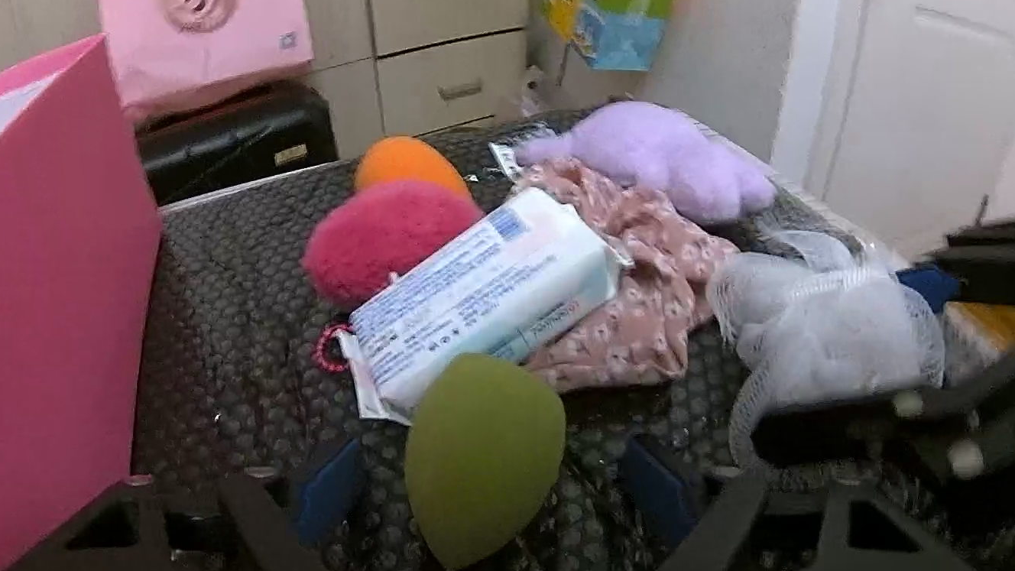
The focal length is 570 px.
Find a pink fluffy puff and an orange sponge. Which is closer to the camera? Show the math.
Pink fluffy puff: pixel (390, 226), depth ≈ 19.7 cm
Orange sponge: pixel (398, 157), depth ≈ 23.6 cm
Depths: 19.7 < 23.6
Answer: pink fluffy puff
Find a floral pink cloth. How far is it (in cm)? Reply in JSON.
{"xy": [632, 340], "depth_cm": 16.9}
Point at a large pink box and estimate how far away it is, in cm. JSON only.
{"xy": [12, 206], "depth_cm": 10.9}
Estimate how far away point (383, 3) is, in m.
0.933
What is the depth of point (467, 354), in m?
0.148
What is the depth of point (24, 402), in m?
0.101
